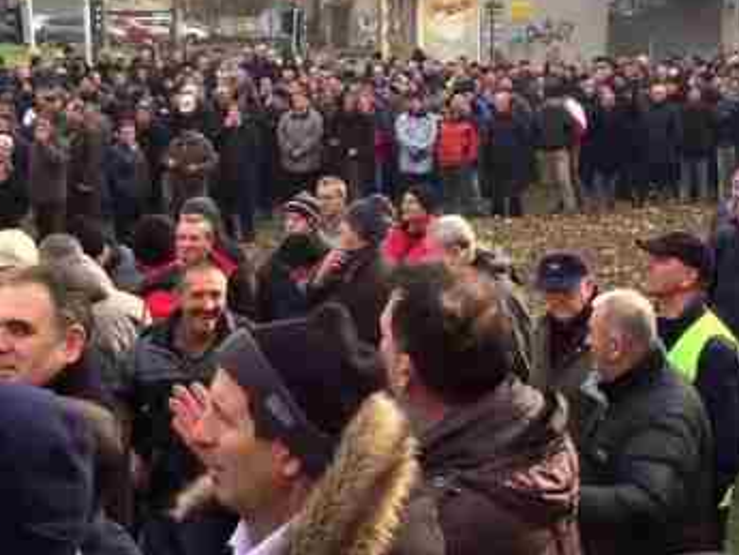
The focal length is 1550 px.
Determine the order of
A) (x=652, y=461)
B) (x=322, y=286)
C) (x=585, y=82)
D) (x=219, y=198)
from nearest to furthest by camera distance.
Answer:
(x=652, y=461), (x=322, y=286), (x=219, y=198), (x=585, y=82)

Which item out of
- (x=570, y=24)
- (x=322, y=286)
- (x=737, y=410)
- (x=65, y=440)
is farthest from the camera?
(x=570, y=24)

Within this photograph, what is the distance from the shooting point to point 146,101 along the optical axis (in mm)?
19301

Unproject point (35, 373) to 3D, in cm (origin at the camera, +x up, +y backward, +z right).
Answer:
(-30, -489, -103)

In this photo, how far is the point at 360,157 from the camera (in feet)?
65.7

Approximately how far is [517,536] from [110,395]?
2.26m

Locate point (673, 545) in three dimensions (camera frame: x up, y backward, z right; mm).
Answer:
(-883, -5061, 1001)

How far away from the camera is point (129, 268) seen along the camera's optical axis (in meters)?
8.43

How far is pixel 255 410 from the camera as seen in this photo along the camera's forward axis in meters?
3.10

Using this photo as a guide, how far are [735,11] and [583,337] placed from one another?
110 ft

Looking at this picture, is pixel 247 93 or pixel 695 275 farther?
pixel 247 93

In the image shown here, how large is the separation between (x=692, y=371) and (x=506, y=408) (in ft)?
8.70

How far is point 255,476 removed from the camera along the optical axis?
3.10 metres

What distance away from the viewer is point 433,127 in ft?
65.5

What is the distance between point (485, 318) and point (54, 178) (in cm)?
1229

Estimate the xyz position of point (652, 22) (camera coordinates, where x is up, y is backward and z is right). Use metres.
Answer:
(6.52, -39.08, 7.22)

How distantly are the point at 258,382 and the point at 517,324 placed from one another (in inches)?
122

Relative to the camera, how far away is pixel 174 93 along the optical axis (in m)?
20.9

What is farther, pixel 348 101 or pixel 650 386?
pixel 348 101

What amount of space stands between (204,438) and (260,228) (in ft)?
55.3

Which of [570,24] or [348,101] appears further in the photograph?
[570,24]

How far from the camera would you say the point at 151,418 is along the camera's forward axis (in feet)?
19.0

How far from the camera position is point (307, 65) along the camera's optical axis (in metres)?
28.2
